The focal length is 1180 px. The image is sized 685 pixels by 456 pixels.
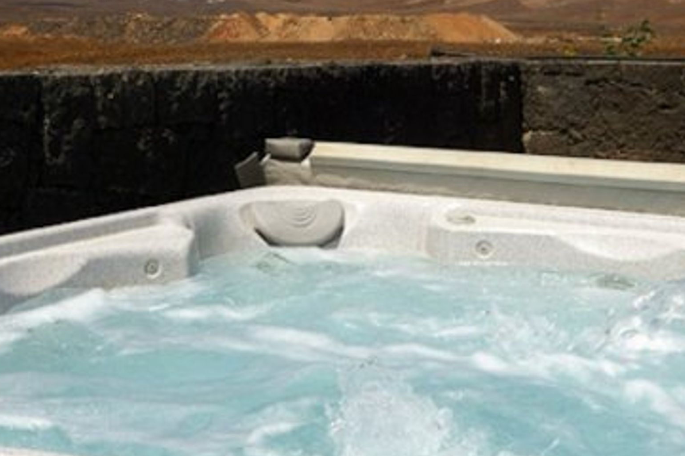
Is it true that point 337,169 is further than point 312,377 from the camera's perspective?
Yes

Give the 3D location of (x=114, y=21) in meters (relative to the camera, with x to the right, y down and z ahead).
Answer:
(-5.26, -4.76, 27.11)

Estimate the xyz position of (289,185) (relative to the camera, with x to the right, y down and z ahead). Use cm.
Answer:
(-18, -15, 411)

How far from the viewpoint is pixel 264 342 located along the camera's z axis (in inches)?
117

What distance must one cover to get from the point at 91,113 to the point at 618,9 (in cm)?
6808

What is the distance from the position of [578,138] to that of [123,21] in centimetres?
2169

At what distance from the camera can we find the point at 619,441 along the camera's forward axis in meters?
2.32

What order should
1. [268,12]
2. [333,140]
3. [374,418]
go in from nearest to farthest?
[374,418], [333,140], [268,12]

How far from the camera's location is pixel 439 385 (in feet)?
8.60

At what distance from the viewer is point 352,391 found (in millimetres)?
2533

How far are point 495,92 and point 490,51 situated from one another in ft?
13.9

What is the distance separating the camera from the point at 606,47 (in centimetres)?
748

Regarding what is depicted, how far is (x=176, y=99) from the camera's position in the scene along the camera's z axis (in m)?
4.18

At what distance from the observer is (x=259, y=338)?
9.84ft

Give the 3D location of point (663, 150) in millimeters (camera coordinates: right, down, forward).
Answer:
(1567, -379, 5736)

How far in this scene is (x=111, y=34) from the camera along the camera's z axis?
2396cm

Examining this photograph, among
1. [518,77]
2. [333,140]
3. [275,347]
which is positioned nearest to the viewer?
[275,347]

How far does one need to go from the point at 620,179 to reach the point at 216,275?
4.19 feet

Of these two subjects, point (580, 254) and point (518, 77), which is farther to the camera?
point (518, 77)

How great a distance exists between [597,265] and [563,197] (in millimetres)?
431

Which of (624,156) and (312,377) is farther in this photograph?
(624,156)

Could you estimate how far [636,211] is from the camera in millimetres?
3656

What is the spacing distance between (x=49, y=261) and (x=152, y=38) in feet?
66.4
